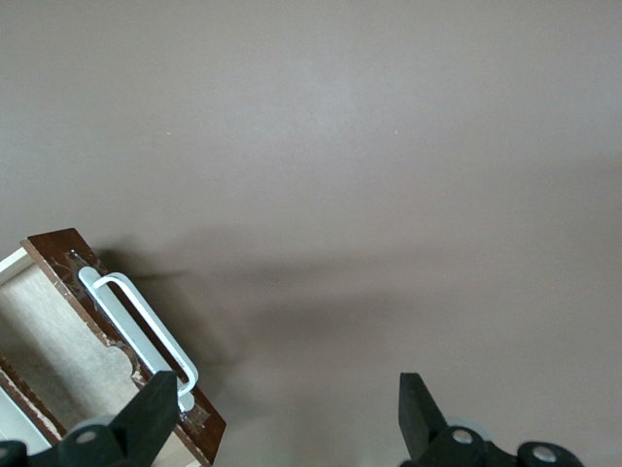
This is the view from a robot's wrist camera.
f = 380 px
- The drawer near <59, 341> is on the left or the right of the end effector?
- left
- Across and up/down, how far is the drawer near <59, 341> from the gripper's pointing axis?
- left 11.8in, down 4.8in
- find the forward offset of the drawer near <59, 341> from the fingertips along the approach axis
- approx. 11.2in
